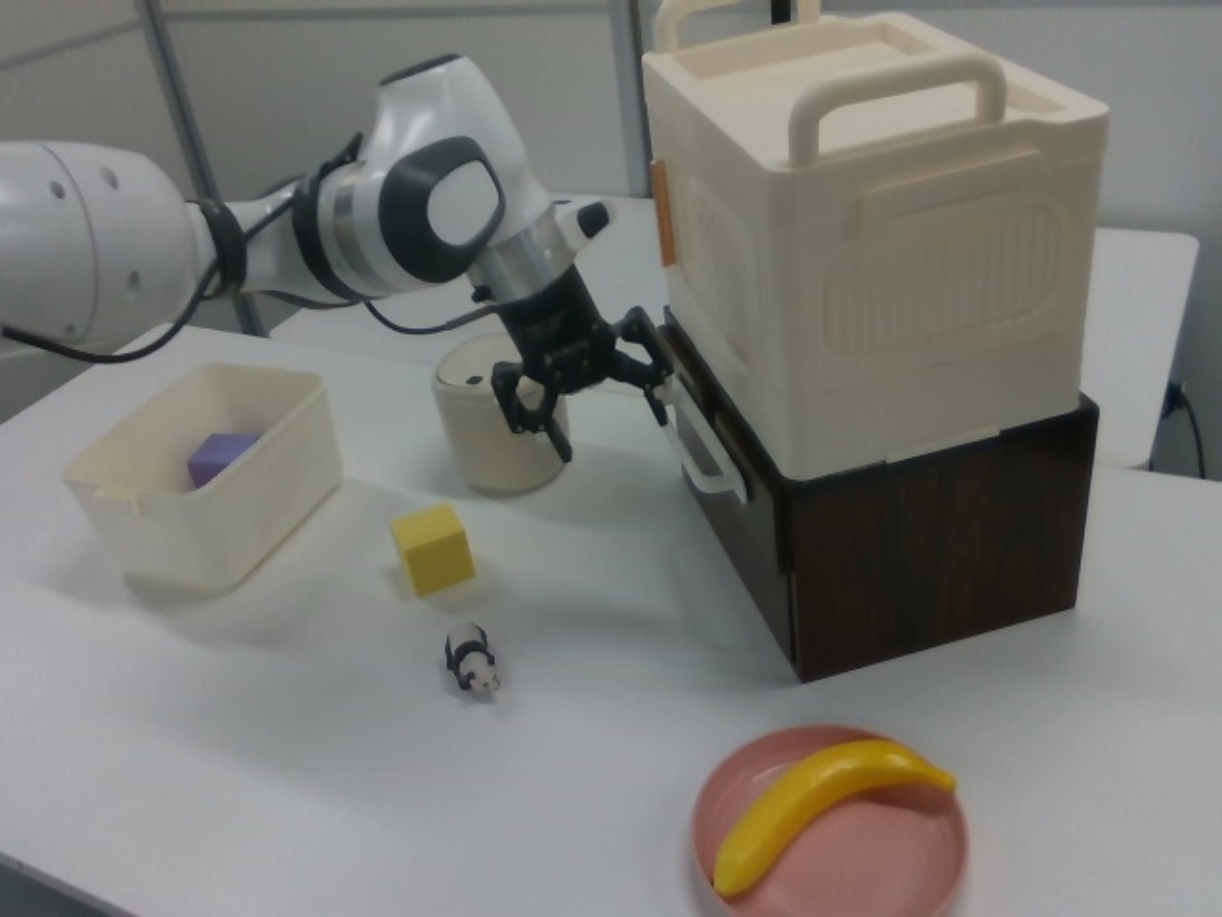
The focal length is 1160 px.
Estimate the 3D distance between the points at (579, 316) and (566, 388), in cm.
7.6
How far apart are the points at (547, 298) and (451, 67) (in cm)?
18.4
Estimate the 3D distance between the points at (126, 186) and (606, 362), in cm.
43.1
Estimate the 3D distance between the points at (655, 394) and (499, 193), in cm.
23.5
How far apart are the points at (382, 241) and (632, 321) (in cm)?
23.7
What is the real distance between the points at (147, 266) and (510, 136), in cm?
32.5
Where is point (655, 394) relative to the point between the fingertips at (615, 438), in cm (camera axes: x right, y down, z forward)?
3.4, -3.6, -3.2
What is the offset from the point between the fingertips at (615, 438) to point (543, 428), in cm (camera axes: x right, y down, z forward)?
-6.2, -0.8, -2.1
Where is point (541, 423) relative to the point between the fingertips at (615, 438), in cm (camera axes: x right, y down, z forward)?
-6.3, -1.3, -2.2
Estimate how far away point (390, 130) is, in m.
0.797
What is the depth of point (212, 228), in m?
0.777
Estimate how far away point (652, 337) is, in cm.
94.6
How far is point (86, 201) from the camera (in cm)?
58.9
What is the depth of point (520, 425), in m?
0.987
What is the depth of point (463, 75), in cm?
82.0
